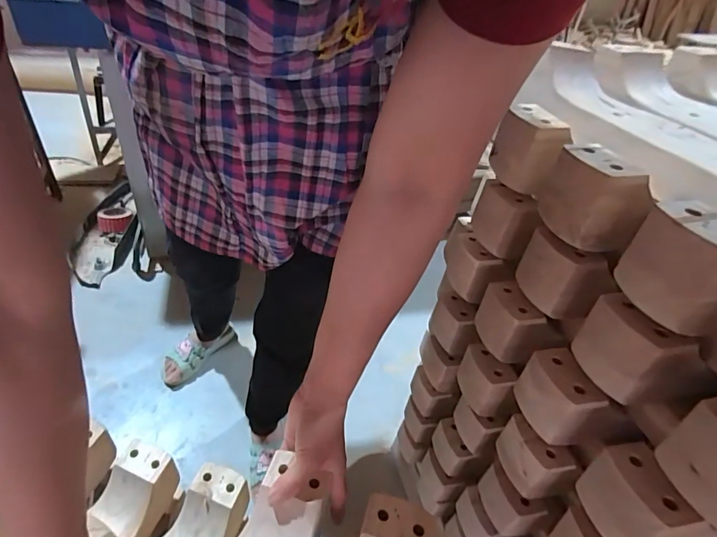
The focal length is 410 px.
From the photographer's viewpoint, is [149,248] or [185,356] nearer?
[185,356]

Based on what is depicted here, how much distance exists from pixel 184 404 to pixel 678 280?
1010 mm

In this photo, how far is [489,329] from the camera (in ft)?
1.65

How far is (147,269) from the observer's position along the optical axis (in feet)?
4.24

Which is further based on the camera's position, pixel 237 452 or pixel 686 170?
pixel 237 452

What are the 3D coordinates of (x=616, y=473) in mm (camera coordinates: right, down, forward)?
(197, 159, 346)

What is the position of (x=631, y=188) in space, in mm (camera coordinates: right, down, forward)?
(221, -66, 367)

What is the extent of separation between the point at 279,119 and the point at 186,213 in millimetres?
250

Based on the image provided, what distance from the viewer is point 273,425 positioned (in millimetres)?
936

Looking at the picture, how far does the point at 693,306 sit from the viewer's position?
1.002 feet

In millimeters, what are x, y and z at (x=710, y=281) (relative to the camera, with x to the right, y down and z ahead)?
(222, 8, 292)

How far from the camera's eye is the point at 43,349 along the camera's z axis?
0.784ft

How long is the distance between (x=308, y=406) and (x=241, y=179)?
25.3 centimetres

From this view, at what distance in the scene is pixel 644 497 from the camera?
0.33 meters

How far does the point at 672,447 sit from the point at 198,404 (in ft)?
3.14

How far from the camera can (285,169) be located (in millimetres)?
433

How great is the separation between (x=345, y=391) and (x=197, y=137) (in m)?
0.29

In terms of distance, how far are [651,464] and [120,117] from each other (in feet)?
4.04

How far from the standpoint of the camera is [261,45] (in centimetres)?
22.0

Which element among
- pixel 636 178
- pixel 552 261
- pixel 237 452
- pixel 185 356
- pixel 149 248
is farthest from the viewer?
pixel 149 248

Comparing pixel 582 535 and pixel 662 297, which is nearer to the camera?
pixel 662 297

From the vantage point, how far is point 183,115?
390 millimetres

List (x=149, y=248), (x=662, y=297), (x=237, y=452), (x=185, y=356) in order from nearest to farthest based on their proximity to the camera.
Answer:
(x=662, y=297) < (x=237, y=452) < (x=185, y=356) < (x=149, y=248)
